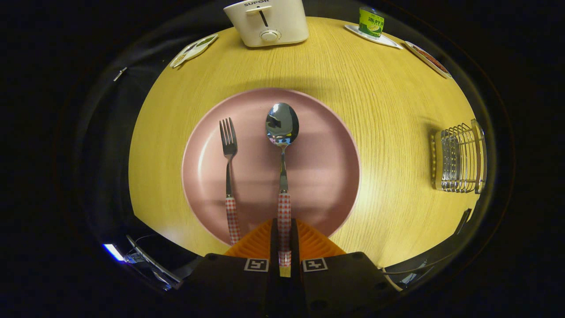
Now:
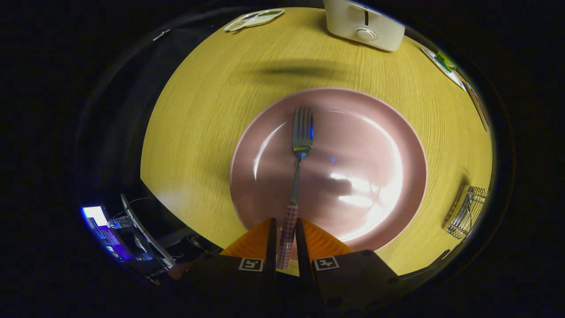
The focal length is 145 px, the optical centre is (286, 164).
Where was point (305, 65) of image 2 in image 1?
[227, 84]
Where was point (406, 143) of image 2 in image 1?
[320, 114]
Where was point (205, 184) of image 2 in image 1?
[178, 202]
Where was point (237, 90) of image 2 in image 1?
[183, 121]
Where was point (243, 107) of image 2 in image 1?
[189, 133]
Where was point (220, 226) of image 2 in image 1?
[200, 237]
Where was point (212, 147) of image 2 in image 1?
[175, 170]
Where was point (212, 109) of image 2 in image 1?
[170, 140]
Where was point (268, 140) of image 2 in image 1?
[207, 152]
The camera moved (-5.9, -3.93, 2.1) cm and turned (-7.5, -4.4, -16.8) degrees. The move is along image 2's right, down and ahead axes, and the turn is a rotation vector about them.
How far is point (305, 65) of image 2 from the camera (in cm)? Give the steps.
In image 1: (227, 84)
Lens distortion: too large to triangulate
Estimated depth ≈ 15.2 cm
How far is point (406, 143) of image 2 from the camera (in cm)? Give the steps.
In image 1: (320, 114)
Lens distortion: too large to triangulate
Estimated depth ≈ 11.1 cm
